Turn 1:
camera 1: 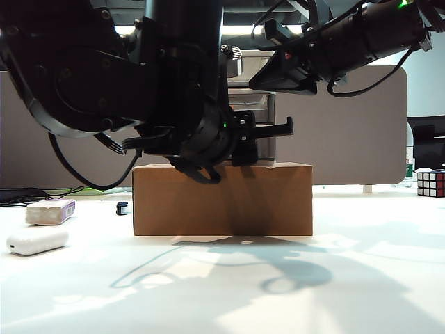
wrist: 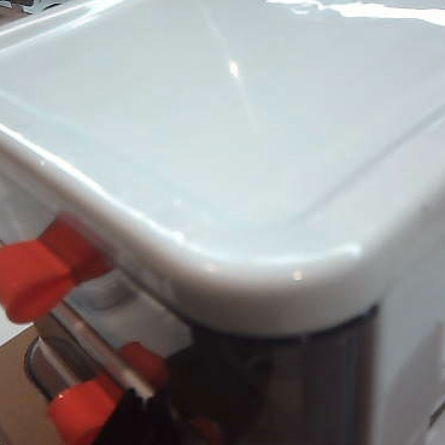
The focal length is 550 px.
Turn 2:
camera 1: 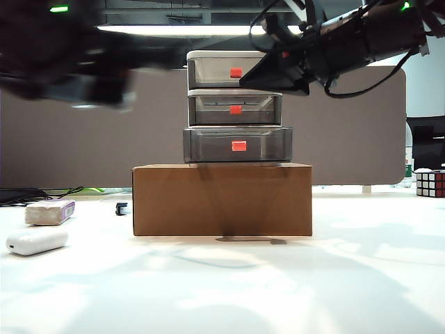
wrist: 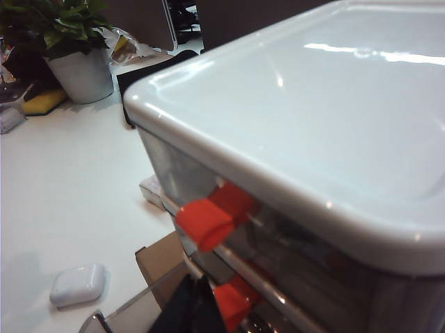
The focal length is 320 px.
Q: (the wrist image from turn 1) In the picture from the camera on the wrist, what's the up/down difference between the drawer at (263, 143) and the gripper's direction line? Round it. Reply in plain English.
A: Shift 0.04 m up to line up.
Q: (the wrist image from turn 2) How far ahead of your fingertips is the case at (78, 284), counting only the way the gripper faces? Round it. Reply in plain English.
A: Around 0.16 m forward.
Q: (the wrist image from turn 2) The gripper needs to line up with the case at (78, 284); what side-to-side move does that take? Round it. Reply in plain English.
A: 0.15 m to the left.
